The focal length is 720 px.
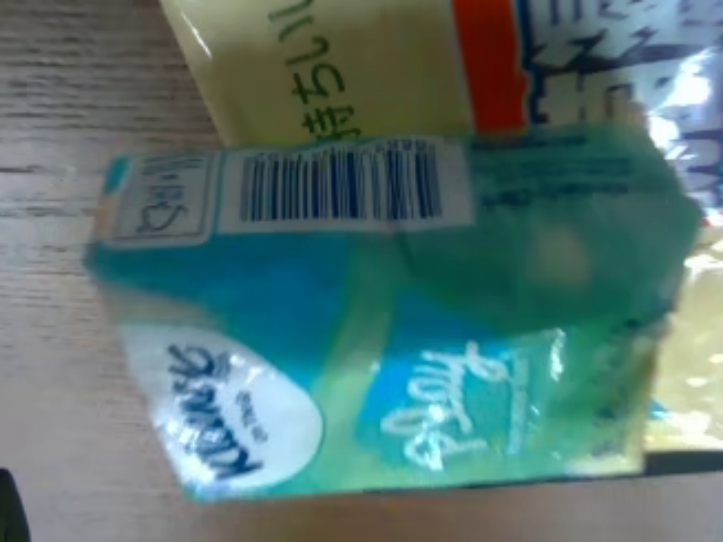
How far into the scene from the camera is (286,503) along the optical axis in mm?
229

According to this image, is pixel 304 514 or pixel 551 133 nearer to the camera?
pixel 551 133

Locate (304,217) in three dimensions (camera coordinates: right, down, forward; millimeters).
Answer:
(-7, -6, 87)

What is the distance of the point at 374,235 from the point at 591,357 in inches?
1.24

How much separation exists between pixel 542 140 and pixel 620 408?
0.04 metres

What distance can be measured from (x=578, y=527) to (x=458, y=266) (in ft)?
0.56

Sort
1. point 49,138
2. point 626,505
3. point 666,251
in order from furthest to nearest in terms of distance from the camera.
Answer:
point 626,505 > point 49,138 > point 666,251

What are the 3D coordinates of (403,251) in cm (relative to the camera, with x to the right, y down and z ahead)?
(0.5, -0.2, 8.5)

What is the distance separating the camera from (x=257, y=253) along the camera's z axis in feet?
0.28

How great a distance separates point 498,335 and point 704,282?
5.6cm

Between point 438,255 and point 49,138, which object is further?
point 49,138

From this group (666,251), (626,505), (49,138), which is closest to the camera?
(666,251)

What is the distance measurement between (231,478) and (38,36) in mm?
82

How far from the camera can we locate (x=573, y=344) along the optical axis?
0.283 feet

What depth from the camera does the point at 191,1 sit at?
8.9 cm

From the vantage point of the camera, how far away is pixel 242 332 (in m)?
0.09

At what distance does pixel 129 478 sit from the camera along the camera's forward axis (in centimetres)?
22.6

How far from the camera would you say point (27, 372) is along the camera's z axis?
19.3cm

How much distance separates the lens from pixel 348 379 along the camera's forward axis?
3.47 inches

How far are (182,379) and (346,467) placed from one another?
2.9cm

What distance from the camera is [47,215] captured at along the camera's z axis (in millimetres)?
153

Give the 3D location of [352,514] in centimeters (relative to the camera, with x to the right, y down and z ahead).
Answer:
(-0.3, 7.7, 23.0)
